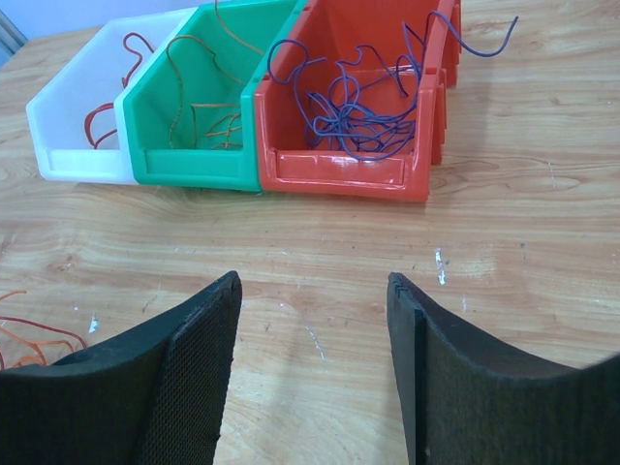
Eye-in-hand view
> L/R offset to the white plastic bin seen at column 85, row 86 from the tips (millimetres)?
240 millimetres left.
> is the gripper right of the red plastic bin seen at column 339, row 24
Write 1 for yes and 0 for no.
0
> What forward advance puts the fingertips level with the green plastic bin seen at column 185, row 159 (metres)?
Roughly 0.168 metres.
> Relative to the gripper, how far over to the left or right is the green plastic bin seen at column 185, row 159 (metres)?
0.108 metres left.
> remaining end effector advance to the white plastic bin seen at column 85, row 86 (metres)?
Roughly 0.293 metres.
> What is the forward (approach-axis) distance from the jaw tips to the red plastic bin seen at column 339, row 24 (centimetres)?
Roughly 28.5 centimetres.
